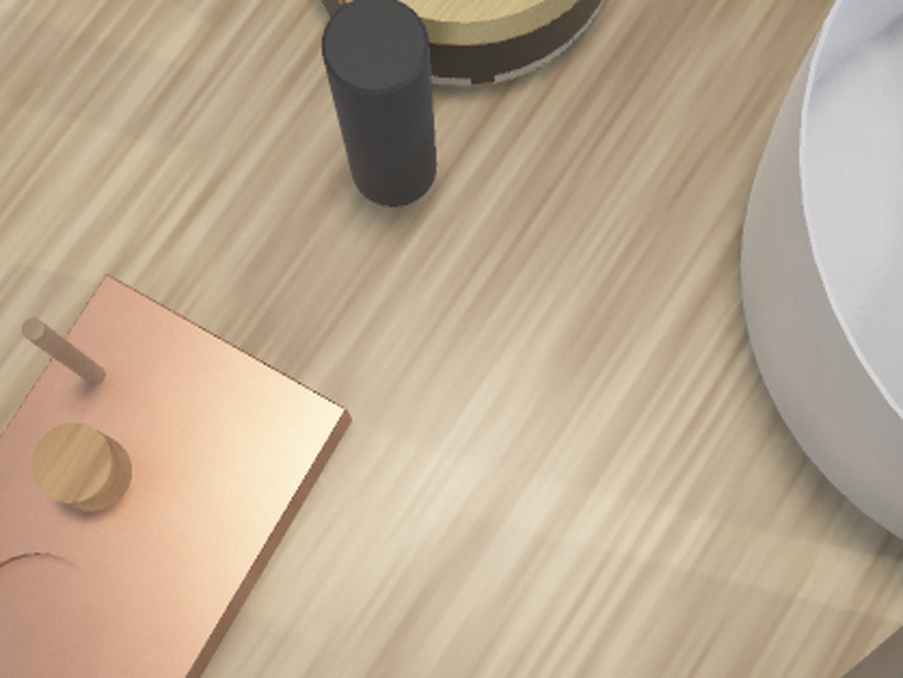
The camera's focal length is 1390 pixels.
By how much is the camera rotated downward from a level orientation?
about 77°
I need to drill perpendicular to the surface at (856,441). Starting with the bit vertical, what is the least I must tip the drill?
about 88°
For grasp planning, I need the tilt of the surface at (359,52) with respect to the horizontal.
about 0°
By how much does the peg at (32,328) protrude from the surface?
about 5.1 centimetres
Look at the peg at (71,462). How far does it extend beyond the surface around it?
about 2.0 centimetres
